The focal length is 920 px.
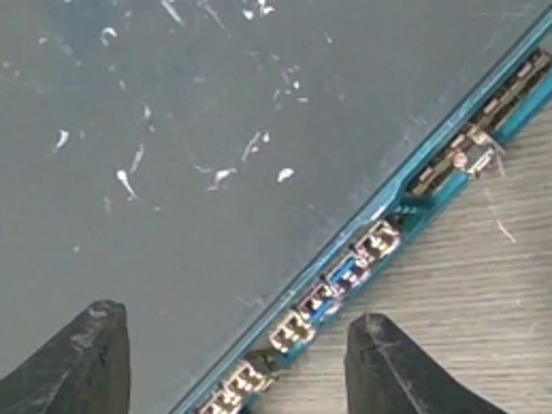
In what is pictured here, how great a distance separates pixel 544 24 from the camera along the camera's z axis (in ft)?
0.822

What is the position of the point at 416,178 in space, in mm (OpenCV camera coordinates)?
(42, -9, 278)

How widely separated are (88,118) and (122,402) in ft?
0.694

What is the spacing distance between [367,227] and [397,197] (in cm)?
1.3

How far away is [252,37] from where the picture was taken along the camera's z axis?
30.0 cm

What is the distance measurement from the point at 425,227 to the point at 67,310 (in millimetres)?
134

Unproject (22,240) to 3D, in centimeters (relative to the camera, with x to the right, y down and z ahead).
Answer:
(-9.8, 1.3, 35.2)

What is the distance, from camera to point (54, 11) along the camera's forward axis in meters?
0.348

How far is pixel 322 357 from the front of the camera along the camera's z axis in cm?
33.0

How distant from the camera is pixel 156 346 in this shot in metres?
0.315

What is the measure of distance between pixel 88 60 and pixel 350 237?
0.125 meters

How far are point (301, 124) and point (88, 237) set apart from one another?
95 millimetres

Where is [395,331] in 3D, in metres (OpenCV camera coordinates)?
(0.016, 0.017, 0.126)

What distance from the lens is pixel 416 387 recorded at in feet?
0.340

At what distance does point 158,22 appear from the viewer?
321mm

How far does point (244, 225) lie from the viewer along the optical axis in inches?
11.74

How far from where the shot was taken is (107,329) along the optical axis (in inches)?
5.08
